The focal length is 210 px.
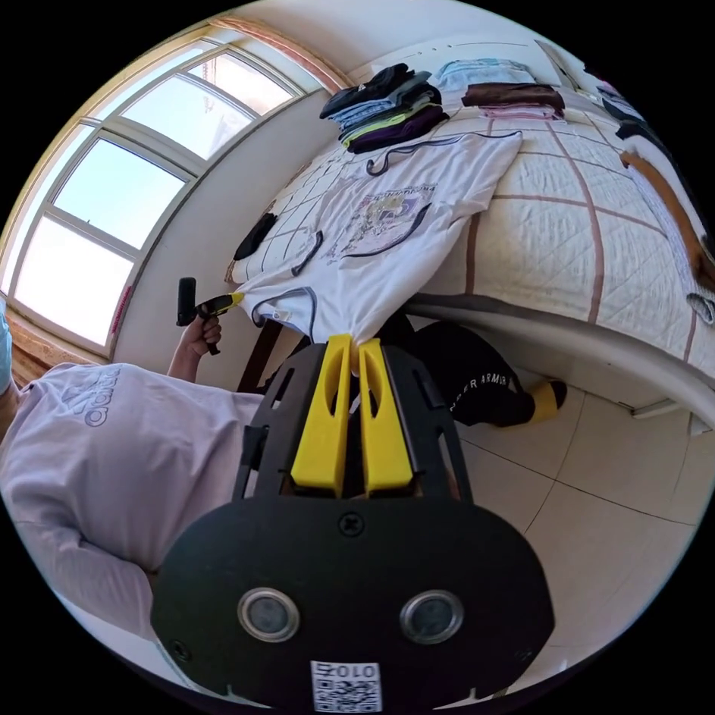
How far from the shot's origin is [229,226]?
3.408 ft

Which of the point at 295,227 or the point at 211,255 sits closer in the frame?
the point at 295,227

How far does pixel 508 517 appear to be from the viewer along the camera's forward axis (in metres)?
0.451

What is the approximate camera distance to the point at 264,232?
804 mm

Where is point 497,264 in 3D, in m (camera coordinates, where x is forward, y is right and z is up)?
(0.236, 0.189, 0.126)

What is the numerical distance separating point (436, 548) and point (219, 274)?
4.882 ft

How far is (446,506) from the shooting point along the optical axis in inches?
1.80

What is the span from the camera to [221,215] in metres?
0.980

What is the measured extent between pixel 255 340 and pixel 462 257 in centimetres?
147.7

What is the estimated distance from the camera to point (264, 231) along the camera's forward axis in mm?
803

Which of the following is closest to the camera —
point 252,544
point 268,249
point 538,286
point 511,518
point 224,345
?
point 252,544

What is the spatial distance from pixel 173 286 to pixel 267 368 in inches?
34.44

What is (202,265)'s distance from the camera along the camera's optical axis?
1019 millimetres

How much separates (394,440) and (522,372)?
775mm

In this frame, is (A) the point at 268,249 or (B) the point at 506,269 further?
(A) the point at 268,249

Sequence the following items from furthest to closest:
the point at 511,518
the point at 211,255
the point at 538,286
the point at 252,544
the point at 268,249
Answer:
the point at 211,255 → the point at 268,249 → the point at 511,518 → the point at 538,286 → the point at 252,544

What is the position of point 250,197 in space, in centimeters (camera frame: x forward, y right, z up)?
(104.9, -68.7, 104.2)

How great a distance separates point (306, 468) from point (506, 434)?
29.41 inches

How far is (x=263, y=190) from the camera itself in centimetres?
107.9

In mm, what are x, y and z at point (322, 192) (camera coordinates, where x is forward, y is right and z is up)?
(635, -125, 602)

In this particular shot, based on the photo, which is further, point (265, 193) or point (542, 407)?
point (265, 193)

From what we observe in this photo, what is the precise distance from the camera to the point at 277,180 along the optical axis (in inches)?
43.48

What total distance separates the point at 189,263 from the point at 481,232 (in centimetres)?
142.9
